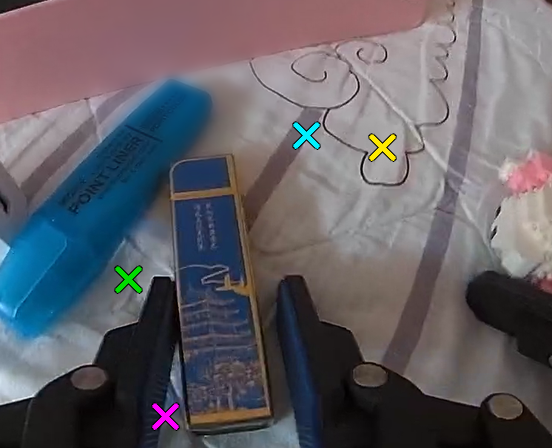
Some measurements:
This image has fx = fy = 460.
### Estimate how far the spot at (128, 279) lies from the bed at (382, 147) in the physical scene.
~9.7 centimetres.

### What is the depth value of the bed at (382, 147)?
~15.8 centimetres.

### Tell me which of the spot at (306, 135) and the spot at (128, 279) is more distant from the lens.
The spot at (306, 135).

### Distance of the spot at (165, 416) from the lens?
~10.2 centimetres.

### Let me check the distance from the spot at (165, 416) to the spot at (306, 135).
~10.4 centimetres.

